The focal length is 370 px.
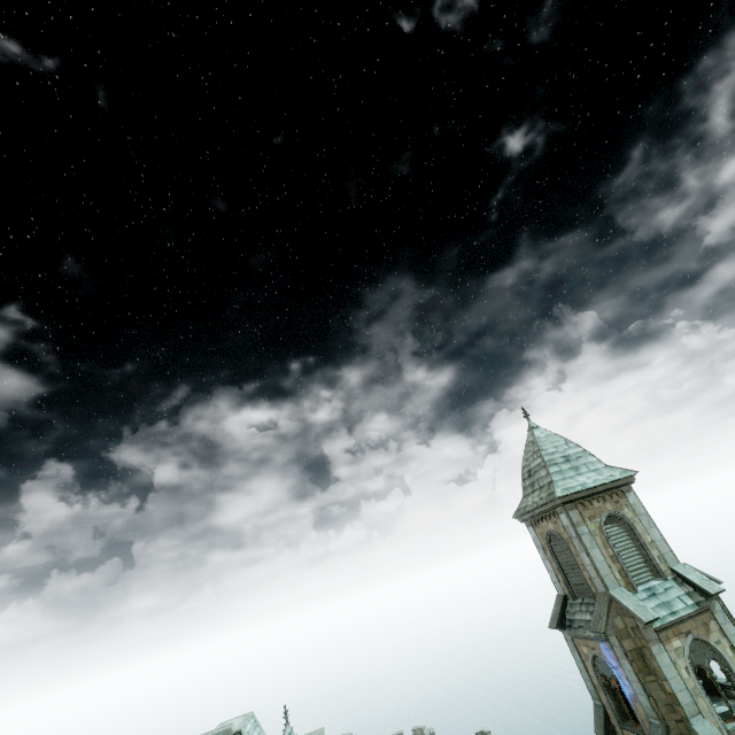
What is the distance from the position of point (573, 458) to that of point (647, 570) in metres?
6.57

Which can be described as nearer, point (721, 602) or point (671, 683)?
point (671, 683)

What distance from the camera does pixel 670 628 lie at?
17547 millimetres

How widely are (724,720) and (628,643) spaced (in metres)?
5.62

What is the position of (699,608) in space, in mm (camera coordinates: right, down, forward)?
(16284, 11784, 18000)

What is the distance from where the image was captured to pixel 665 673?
16.6 meters

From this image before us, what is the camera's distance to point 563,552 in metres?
22.0

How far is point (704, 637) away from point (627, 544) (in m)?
4.50

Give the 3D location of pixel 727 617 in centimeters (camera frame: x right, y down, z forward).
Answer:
(1776, 1232, 1812)

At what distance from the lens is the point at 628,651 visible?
17.7 metres

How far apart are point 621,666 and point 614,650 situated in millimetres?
644

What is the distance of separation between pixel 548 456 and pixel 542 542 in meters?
5.60

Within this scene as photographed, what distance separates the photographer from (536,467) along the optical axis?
24219 millimetres

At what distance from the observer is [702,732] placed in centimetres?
1547

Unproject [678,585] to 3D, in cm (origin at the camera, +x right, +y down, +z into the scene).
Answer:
(1619, 1134, 1916)

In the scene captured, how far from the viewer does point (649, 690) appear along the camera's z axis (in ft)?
55.6

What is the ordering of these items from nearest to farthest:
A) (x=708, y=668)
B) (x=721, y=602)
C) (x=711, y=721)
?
(x=711, y=721)
(x=708, y=668)
(x=721, y=602)

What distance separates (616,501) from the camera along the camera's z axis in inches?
850

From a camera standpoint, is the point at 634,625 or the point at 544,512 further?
the point at 544,512

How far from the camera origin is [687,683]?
16516mm

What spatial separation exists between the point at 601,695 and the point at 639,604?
251 inches

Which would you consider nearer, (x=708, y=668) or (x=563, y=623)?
(x=708, y=668)

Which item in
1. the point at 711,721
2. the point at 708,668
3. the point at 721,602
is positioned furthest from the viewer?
the point at 721,602
